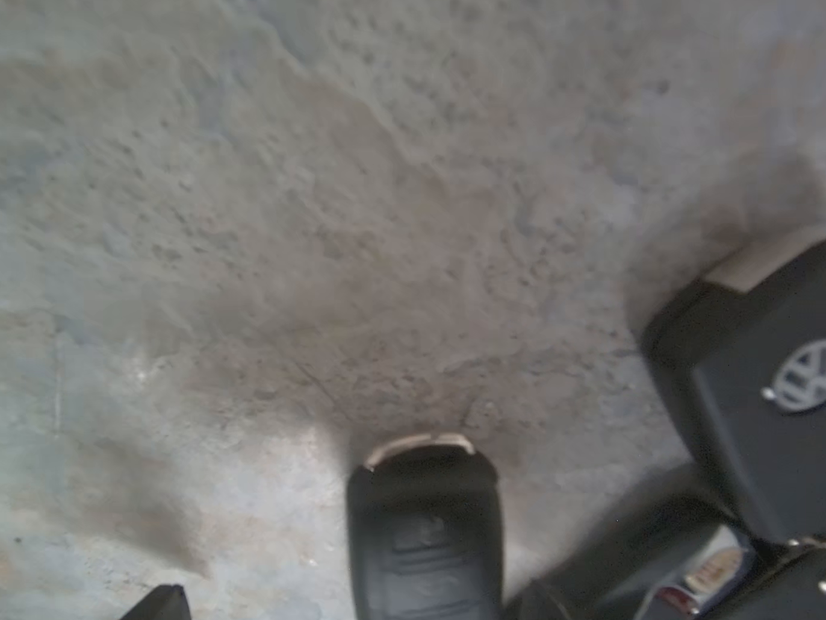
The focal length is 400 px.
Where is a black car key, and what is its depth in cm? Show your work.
Position in the image: (422, 490)
Endpoints: (351, 571), (501, 562)
Apparent span = √((501 - 351)² + (571 - 562)²) = 150 px
Physical span ≈ 3.2 cm
Distance = focal length × physical span / apparent span = 400 × 3.2 / 150 = 8.5 cm
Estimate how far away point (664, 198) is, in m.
0.069
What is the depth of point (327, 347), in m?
0.078
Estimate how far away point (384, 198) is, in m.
0.067
